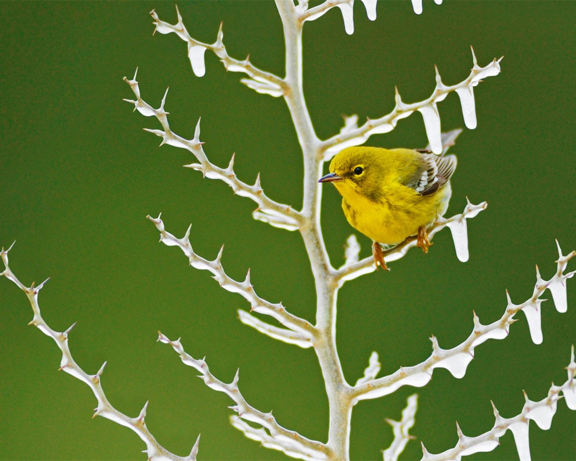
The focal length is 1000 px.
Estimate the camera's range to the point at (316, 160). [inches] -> around 16.6in
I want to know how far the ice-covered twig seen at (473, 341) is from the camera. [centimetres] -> around 39.2cm
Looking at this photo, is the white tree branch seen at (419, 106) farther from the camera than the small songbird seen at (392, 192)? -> no
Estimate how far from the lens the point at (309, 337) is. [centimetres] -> around 41.8cm
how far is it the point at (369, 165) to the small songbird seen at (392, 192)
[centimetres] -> around 2.2cm
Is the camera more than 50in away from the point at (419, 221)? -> no
